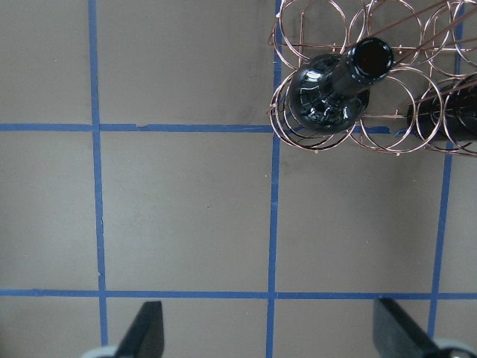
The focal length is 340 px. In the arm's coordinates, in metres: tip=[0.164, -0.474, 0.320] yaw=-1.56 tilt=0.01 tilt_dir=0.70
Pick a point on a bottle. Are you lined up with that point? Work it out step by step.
Bottle: at (329, 91)
Going straight down, the gripper lands at: (251, 201)
Error right in the image ≈ 0.059 m
Error up in the image ≈ 0.117 m
Image right, in the arm's axes = (cos(yaw), sin(yaw)) = (cos(-1.56), sin(-1.56)) = (0.011, -1.000)
Image up, in the arm's axes = (-sin(yaw), cos(yaw)) = (1.000, 0.011)
Move = error right × image right + error up × image up = 0.059 × (0.011, -1.000) + 0.117 × (1.000, 0.011) = (0.118, -0.058) m
Goal = tip + move = (0.164, -0.474) + (0.118, -0.058) = (0.282, -0.532) m
Length of the move = √(0.118² + (-0.058)²) = 0.131 m
Lined up (within 0.02 m)? 0.131 ≥ 0.02, so no
